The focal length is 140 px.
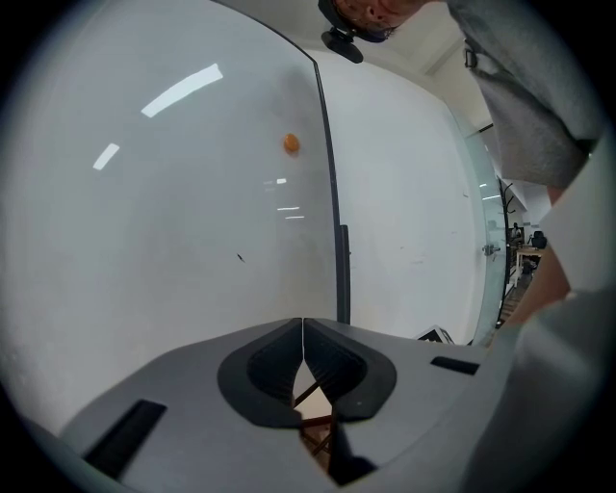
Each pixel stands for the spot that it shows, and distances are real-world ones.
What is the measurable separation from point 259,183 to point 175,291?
15.2cm

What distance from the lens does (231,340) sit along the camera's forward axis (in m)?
0.065

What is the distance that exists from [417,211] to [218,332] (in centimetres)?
82.9

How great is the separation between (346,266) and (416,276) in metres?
0.552

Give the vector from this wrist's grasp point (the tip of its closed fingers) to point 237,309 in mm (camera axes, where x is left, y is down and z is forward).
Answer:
(87, 17, 37)

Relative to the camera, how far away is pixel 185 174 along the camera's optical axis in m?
0.108

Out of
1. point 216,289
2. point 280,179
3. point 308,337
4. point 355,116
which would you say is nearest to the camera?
point 308,337

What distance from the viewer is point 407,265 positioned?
60.2cm

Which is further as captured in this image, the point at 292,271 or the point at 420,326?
the point at 420,326

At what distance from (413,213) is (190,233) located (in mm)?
797

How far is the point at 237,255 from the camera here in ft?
0.493

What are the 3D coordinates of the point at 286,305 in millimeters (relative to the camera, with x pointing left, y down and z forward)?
(30, 84, 198)

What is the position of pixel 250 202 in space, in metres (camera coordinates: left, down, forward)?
(0.067, -0.053, 0.163)

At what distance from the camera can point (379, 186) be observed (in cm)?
58.3

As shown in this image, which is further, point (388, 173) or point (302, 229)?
point (388, 173)

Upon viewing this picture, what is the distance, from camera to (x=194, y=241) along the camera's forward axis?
0.119 m

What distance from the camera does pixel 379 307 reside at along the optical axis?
0.599 m

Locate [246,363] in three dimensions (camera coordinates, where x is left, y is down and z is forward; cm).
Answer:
(2.6, 5.0, 4.9)

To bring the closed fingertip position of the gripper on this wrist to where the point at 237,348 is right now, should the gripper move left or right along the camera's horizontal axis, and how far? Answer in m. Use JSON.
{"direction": "left", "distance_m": 0.043}

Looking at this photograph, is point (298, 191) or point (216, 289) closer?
point (216, 289)

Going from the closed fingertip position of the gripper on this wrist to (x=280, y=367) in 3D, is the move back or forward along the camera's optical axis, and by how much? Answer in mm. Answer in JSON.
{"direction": "back", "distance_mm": 36}

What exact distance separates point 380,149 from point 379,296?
691mm

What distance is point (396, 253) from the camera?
59.7 cm

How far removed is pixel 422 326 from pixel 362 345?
0.897 meters

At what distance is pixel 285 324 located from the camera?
0.309 ft

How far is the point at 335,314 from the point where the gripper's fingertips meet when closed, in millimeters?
208

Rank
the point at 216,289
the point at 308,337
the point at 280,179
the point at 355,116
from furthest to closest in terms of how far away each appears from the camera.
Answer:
the point at 355,116
the point at 280,179
the point at 216,289
the point at 308,337
